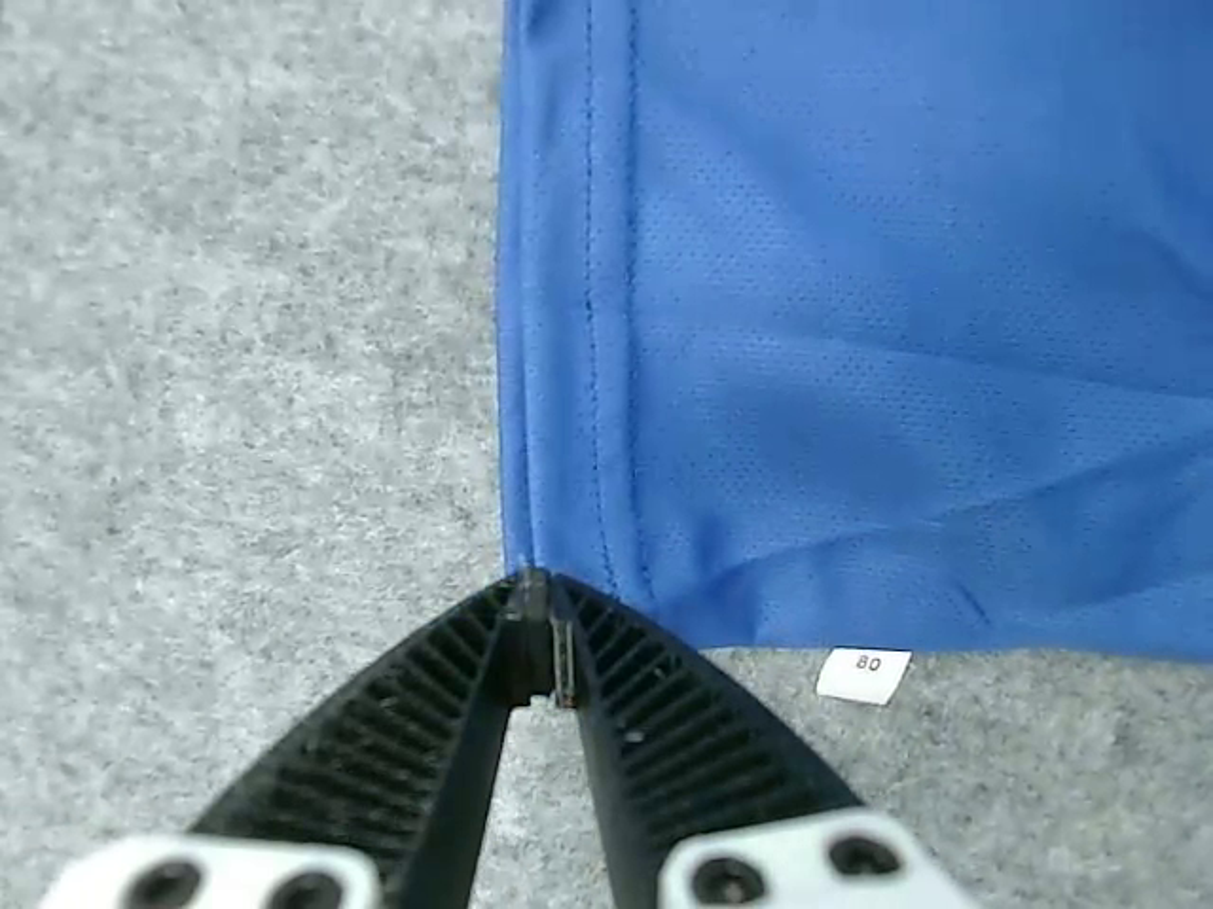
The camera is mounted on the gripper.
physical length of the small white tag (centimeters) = 1.5
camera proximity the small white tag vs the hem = hem
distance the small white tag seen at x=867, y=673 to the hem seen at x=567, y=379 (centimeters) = 8.1
